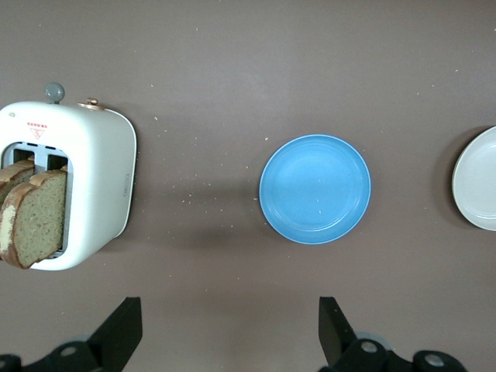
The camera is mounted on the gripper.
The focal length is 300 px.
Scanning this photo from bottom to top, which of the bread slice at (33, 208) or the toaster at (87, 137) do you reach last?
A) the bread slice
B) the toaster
B
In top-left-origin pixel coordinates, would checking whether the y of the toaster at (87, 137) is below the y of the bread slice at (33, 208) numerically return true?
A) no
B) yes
B
